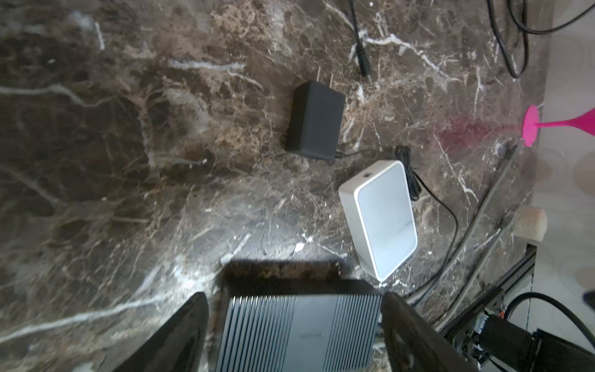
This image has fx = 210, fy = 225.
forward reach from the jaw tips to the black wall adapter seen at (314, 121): 9.3 cm
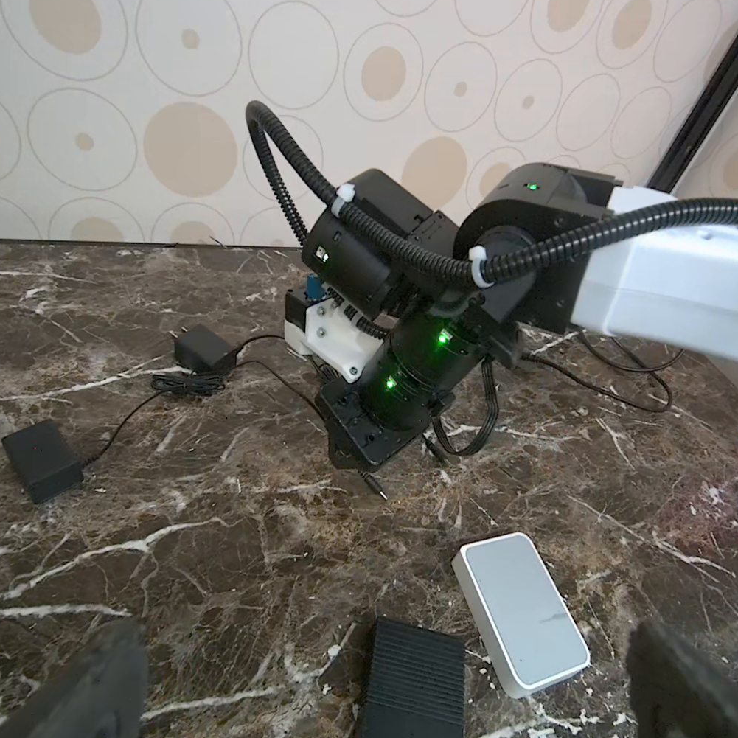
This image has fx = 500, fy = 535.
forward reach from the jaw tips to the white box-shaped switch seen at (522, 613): 20.1 cm
